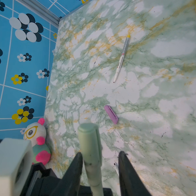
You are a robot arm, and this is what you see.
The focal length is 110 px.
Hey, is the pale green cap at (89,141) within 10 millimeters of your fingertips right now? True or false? False
